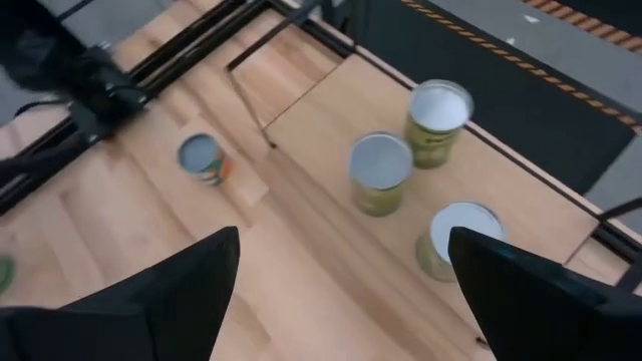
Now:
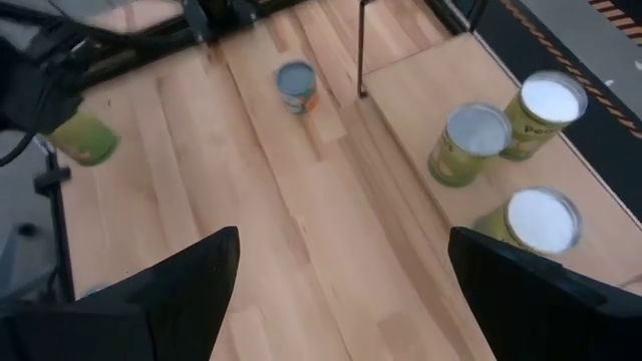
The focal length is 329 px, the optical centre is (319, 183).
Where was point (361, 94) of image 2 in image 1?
[271, 145]
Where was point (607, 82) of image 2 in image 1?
[509, 41]
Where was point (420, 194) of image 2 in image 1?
[359, 227]
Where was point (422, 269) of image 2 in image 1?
[383, 305]
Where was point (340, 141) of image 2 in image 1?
[265, 199]
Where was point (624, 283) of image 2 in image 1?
[569, 256]
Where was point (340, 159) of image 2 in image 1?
[270, 218]
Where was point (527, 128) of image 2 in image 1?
[428, 140]
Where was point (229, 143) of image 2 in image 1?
[153, 239]
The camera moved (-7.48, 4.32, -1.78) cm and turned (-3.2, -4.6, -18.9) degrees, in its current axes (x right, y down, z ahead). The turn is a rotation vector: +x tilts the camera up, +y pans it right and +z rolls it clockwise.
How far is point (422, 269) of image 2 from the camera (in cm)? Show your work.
Match in image 1: (383, 305)
Lens distortion: small
Without the rotation = (383, 305) rotated by (3.2, 4.6, 18.9) degrees = (369, 305)
Parallax in x = 369 - 422 = -53 px
Pixels from centre = 369 - 319 = 50 px
Depth = (focal length * move right - pixels from centre * move ahead) / parallax = (329 * (-7.48) - 50 * (-1.78)) / (-53) = (-2460.92 - (-89)) / (-53) = -2371.92 / (-53) = 44.8 cm
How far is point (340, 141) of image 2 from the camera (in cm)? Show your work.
Match in image 1: (265, 199)
Lens distortion: small
Without the rotation = (265, 199) rotated by (3.2, 4.6, 18.9) degrees = (292, 167)
Parallax in x = 292 - 340 = -48 px
Pixels from centre = 292 - 319 = -27 px
Depth = (focal length * move right - pixels from centre * move ahead) / parallax = (329 * (-7.48) - (-27) * (-1.78)) / (-48) = (-2460.92 - 48.06) / (-48) = -2508.98 / (-48) = 52.3 cm
